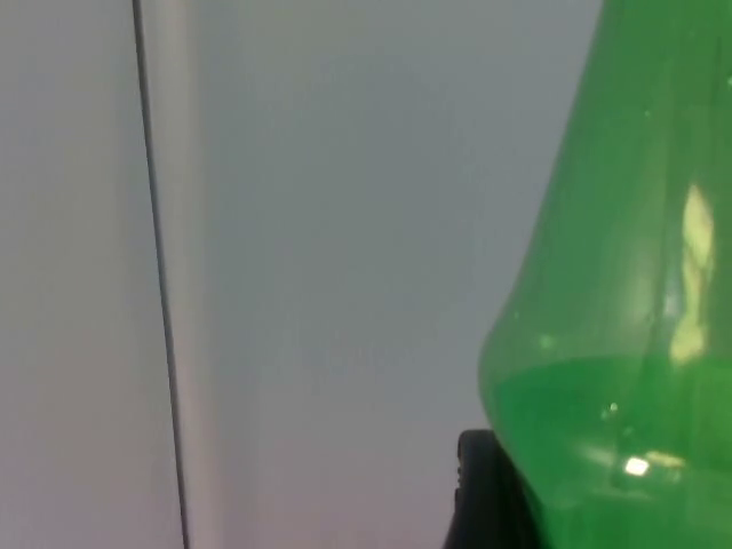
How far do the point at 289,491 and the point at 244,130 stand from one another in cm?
17.5

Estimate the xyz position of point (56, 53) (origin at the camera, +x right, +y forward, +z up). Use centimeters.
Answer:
(-11.3, 25.5, 8.4)

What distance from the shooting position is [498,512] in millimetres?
87

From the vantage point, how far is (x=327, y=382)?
0.346 metres

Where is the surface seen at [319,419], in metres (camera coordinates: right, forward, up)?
(-0.025, 0.349, -0.066)

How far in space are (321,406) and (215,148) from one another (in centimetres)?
13.6

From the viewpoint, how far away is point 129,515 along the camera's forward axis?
0.305 metres

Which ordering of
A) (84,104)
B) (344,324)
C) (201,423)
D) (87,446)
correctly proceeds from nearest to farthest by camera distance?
(84,104)
(87,446)
(201,423)
(344,324)

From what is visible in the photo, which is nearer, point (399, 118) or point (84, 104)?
point (84, 104)

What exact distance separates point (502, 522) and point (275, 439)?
0.264m

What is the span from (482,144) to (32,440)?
220 mm

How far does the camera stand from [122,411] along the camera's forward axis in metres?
0.294

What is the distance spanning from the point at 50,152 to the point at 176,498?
0.157m

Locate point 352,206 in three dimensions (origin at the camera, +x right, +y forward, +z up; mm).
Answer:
(-8, 324, 37)

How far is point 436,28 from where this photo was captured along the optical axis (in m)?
0.295

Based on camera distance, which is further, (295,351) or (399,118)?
(295,351)

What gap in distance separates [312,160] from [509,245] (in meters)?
0.097

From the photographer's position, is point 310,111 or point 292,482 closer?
point 310,111

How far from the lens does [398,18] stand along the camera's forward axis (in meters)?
0.295

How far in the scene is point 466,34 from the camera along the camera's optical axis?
0.962 ft

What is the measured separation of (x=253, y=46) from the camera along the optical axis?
290 millimetres

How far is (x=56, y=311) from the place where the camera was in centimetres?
27.2

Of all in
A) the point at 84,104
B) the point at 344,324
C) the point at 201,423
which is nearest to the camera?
the point at 84,104
